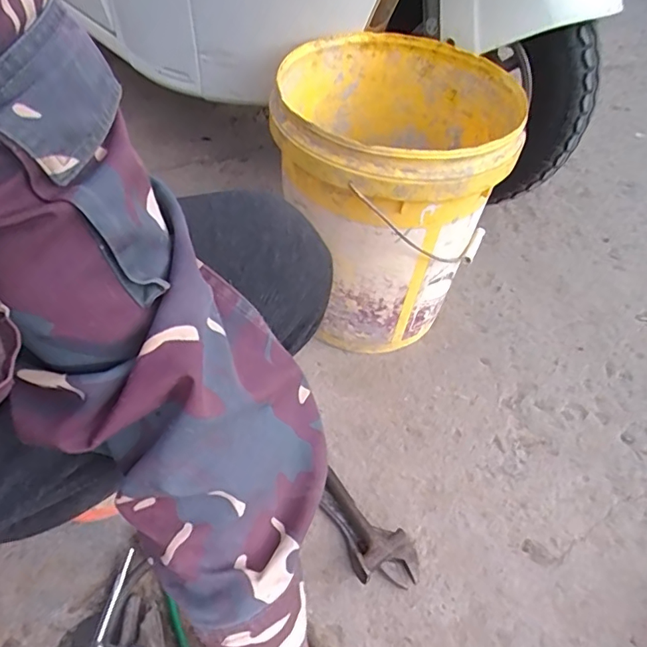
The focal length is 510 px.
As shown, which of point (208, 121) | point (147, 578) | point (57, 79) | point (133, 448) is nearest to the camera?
point (57, 79)

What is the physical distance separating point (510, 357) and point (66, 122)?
738mm

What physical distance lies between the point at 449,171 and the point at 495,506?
42.1 cm

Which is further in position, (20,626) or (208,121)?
(208,121)

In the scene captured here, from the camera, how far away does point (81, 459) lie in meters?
0.344

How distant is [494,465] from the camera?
69.0 centimetres

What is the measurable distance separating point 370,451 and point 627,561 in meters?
0.334

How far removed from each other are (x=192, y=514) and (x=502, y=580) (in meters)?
0.464

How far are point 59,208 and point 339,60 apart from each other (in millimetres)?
578

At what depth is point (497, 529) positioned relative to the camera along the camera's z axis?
0.634 metres

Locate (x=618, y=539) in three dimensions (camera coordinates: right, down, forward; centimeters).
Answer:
(36.6, 26.7, 63.2)

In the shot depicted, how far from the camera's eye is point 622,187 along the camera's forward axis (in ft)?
3.404

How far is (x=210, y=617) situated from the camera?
0.950 feet

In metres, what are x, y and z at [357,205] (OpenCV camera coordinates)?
(0.038, -0.131, 0.566)

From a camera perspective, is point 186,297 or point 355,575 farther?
point 355,575

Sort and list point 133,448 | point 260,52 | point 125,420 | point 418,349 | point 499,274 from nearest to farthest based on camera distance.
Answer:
point 125,420 → point 133,448 → point 260,52 → point 418,349 → point 499,274

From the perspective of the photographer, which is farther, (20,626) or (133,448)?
(20,626)

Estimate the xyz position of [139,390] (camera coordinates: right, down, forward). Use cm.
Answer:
(-8.7, 3.1, 24.0)

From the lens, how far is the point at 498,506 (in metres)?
0.652

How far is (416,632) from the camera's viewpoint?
55.7 centimetres

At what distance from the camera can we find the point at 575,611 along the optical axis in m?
0.578

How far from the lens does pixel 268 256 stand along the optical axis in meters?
0.336

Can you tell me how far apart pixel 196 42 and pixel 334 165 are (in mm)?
337
